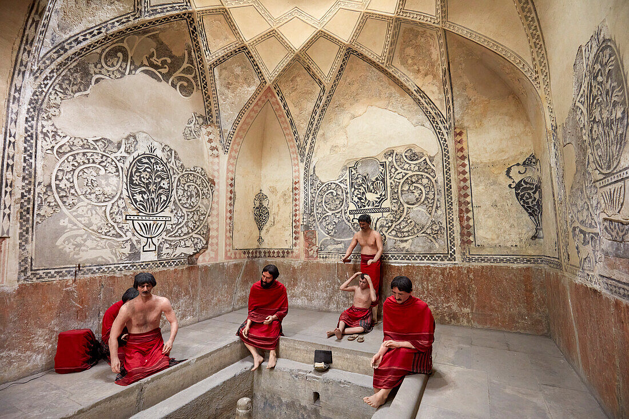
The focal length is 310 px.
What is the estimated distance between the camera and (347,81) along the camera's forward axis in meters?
5.54

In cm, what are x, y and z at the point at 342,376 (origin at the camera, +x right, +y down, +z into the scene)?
(30, 183, 336)

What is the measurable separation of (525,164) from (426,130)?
1500mm

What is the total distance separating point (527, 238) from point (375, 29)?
380 cm

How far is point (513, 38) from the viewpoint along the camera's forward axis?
12.1ft

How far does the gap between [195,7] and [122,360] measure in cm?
454

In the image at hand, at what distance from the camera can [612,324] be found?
2.01 metres

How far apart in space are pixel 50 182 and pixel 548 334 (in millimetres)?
6301

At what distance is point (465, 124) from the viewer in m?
4.74

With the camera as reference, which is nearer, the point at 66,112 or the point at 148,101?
the point at 66,112

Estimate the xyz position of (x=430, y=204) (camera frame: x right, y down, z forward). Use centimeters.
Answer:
(185, -7, 488)

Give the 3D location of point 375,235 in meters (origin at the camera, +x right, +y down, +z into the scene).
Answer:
(0.96, 0.40, 4.75)

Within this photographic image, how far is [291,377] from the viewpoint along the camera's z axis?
3.57m

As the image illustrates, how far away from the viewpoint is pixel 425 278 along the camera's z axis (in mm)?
4738

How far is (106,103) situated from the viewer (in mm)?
3939

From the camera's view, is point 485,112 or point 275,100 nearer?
point 485,112

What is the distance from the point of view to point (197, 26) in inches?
179

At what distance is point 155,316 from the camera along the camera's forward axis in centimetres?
318

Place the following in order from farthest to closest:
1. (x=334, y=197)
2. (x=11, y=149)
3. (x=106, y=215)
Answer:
(x=334, y=197) → (x=106, y=215) → (x=11, y=149)

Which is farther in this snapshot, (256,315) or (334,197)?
(334,197)

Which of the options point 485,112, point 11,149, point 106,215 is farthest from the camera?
point 485,112

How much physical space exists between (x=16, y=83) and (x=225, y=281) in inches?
149

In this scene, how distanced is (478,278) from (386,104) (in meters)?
3.18
